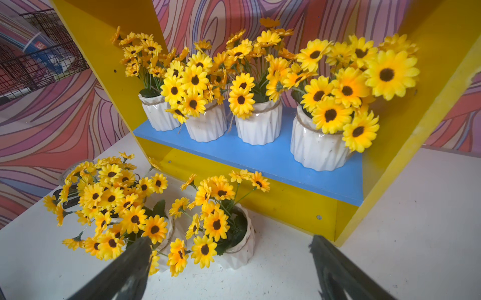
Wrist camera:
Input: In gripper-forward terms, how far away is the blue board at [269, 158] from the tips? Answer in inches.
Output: ~8 inches
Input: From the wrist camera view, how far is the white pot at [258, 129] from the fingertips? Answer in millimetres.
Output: ~234 millimetres
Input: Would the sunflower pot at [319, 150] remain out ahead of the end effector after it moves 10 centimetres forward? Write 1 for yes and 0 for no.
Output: 1
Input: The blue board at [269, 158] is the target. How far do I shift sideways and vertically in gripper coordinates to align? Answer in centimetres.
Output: right by 6 centimetres, down by 6 centimetres
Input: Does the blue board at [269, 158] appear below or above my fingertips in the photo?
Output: above
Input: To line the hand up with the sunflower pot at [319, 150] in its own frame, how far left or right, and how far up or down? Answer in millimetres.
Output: right by 125 millimetres, down by 23 millimetres
